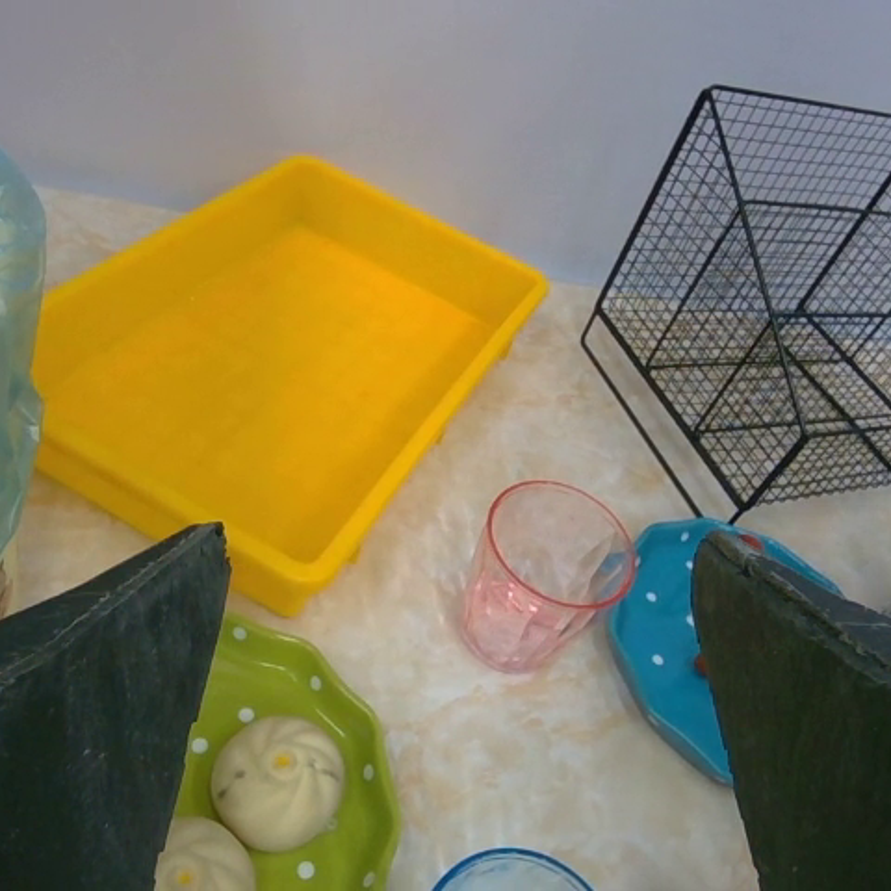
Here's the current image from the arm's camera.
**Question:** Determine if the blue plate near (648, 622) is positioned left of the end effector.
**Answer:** no

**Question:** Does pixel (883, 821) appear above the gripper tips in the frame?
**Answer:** no

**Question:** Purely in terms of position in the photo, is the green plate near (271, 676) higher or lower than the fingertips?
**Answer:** lower

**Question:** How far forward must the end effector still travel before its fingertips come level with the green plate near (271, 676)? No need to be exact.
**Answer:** ~9 cm

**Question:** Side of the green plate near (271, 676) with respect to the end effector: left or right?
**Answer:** left

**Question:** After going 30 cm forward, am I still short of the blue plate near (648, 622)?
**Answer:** no

